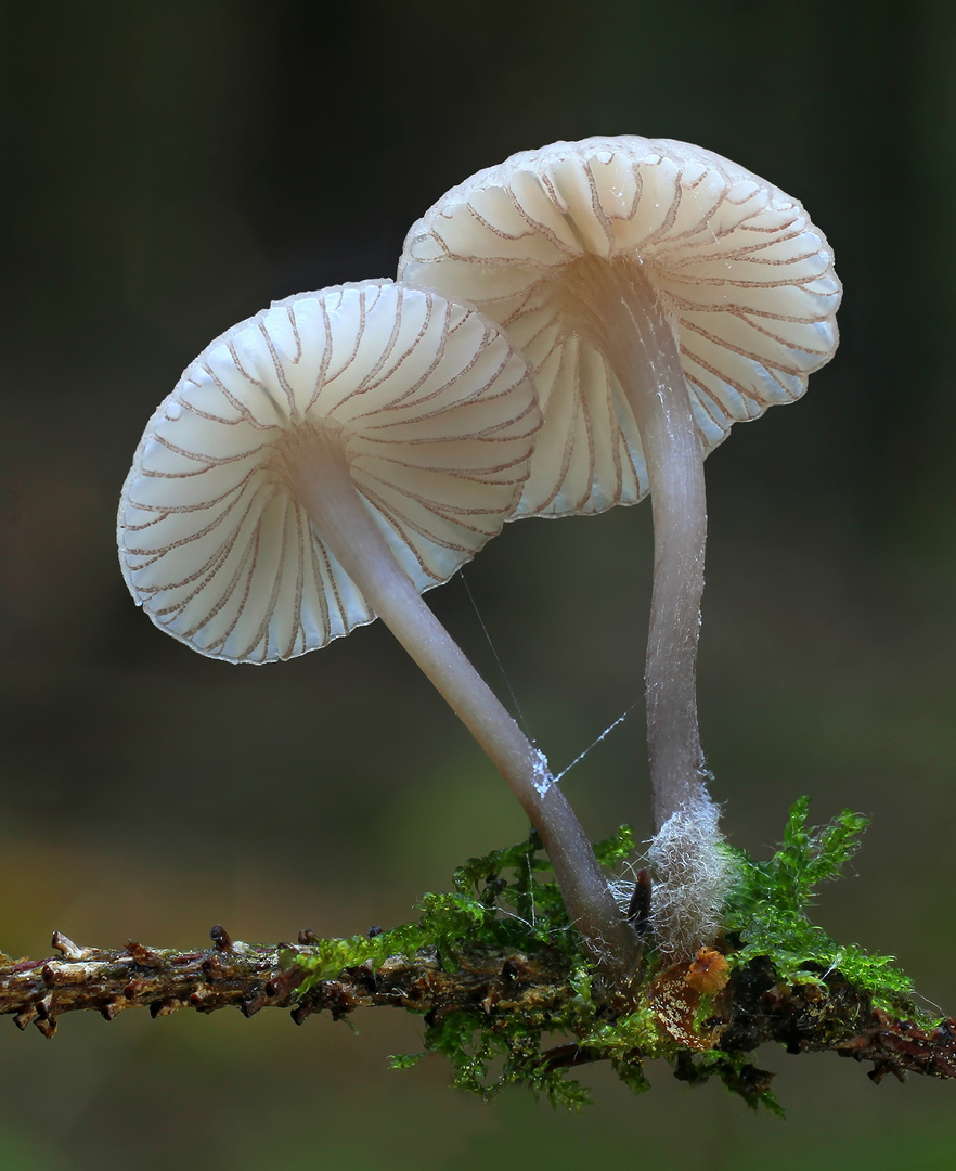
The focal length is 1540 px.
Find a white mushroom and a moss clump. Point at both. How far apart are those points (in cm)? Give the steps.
White mushroom: at (645, 382), depth ~ 8.2 cm
Moss clump: at (660, 1000), depth ~ 7.1 cm
Difference across the image ~ 3.0 cm
Depth difference = 8.2 - 7.1 = 1.1 cm
Total distance = sqrt(difference across the image**2 + depth difference**2) = sqrt(3.0**2 + 1.1**2) = 3.2 cm
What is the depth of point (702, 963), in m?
0.070
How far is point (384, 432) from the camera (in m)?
0.084
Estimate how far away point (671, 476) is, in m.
0.081
